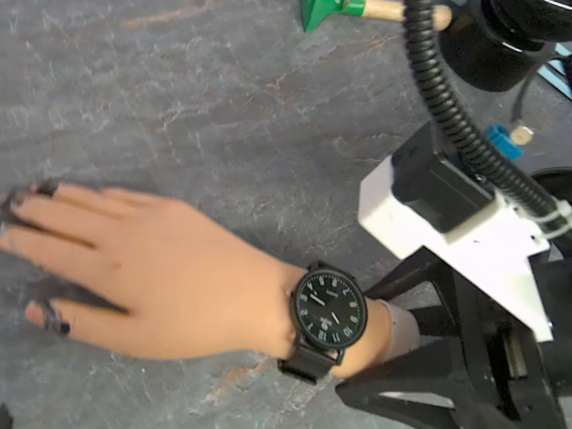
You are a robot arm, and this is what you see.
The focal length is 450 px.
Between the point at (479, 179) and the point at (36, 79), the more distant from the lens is the point at (36, 79).
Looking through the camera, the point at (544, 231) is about 19.5 centimetres away.
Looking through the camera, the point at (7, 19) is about 31.2 centimetres away.
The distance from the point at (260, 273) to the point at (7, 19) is 26.6 centimetres.
